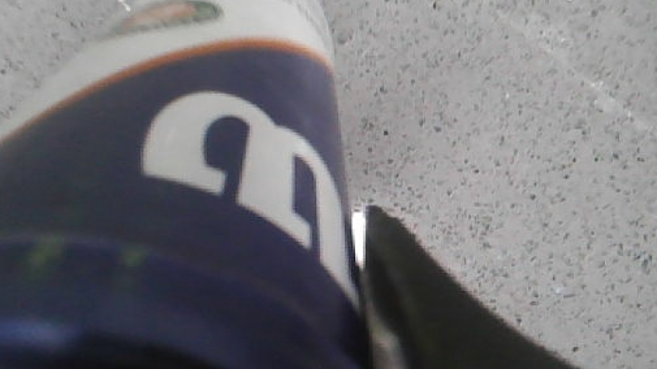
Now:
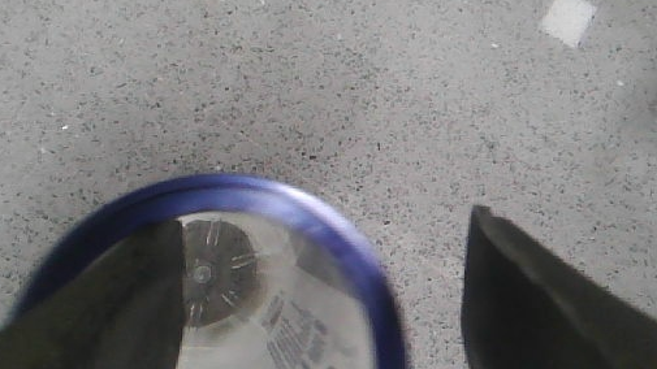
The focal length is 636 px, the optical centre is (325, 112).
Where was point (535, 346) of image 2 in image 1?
on the gripper
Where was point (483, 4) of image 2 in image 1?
out of view
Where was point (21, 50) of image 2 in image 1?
out of view
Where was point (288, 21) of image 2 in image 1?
out of view
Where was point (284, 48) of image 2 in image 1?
out of view
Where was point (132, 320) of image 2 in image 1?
on the gripper
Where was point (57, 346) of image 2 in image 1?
on the gripper
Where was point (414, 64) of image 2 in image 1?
out of view
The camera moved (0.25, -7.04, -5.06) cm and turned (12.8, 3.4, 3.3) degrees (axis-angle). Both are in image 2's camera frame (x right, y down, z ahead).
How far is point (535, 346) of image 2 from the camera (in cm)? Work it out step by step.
Same point in image 1: it moves with the camera, so can't triangulate
Estimated depth ≈ 8.8 cm
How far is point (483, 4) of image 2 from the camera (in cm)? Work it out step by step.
Same point in image 1: out of view, so can't triangulate
Estimated depth ≈ 41.7 cm
